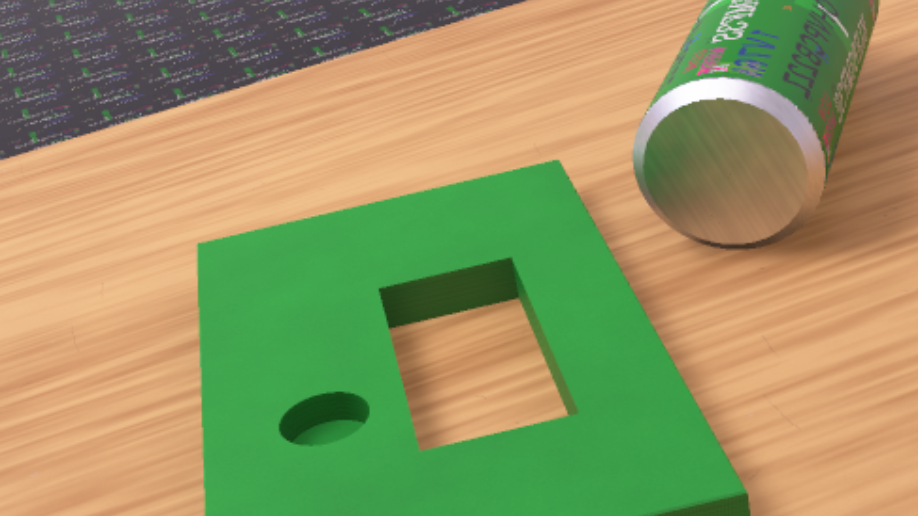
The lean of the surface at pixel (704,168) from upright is 0°.
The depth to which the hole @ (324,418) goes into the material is 0.8 centimeters.
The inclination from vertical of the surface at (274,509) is 90°.
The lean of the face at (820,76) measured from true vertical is 31°.
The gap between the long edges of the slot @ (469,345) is 3.8 centimeters.
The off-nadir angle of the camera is 62°.
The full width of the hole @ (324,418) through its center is 2.3 centimeters.
